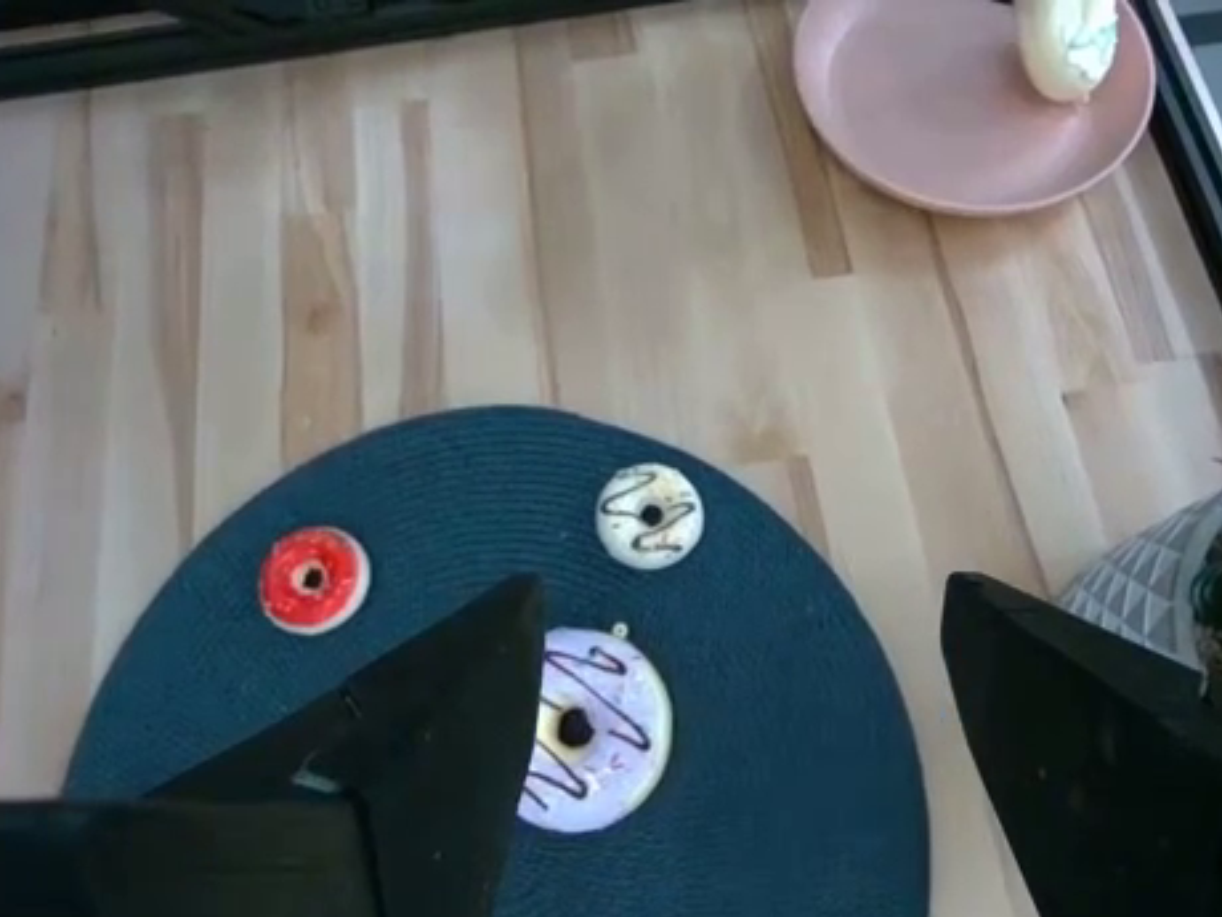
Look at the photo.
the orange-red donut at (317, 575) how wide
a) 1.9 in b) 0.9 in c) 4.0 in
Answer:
a
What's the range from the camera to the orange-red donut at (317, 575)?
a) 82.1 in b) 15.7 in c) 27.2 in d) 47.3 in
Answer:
b
